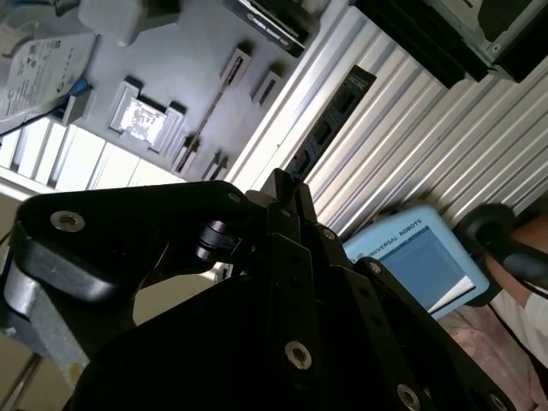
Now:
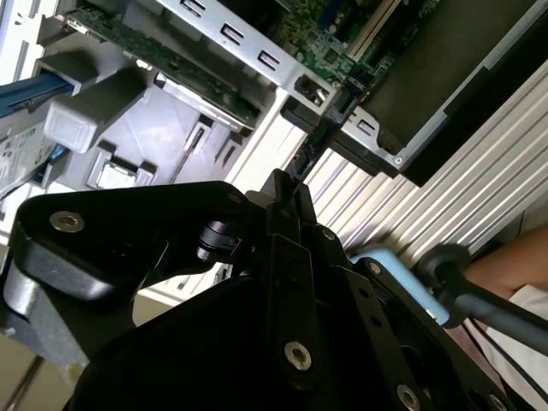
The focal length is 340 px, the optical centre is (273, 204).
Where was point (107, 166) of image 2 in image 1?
[133, 104]
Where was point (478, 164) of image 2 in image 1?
[531, 111]
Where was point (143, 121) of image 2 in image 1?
[174, 52]
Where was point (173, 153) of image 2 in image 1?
[205, 92]
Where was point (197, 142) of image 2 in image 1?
[233, 76]
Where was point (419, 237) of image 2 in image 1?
[460, 196]
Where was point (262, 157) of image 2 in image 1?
[301, 99]
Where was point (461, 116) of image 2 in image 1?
out of view
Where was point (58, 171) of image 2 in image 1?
[79, 111]
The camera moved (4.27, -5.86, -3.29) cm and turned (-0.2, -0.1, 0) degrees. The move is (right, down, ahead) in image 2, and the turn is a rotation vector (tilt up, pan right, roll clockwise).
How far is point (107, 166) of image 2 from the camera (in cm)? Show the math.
Match in image 1: (133, 104)
Lens distortion: small
Corrected for the turn = (133, 104) rotated by (0.2, 0.1, 0) degrees = (134, 103)
Shift in y = 103 - 166 = -63 px
Pixels from centre = 103 - 204 = -101 px
Depth = (focal length · move down - pixels from centre · move ahead) / shift = (340 · (-5.86) - (-101) · (-3.29)) / (-63) = (-1992.4 - 332.29) / (-63) = -2324.69 / (-63) = 36.9 cm
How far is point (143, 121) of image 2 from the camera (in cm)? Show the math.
Match in image 1: (174, 52)
Lens distortion: small
Corrected for the turn = (174, 52) rotated by (0.2, 0.1, 0) degrees = (174, 51)
Shift in y = 51 - 121 = -70 px
Pixels from centre = 51 - 204 = -153 px
Depth = (focal length · move down - pixels from centre · move ahead) / shift = (340 · (-5.86) - (-153) · (-3.29)) / (-70) = (-1992.4 - 503.37) / (-70) = -2495.77 / (-70) = 35.7 cm
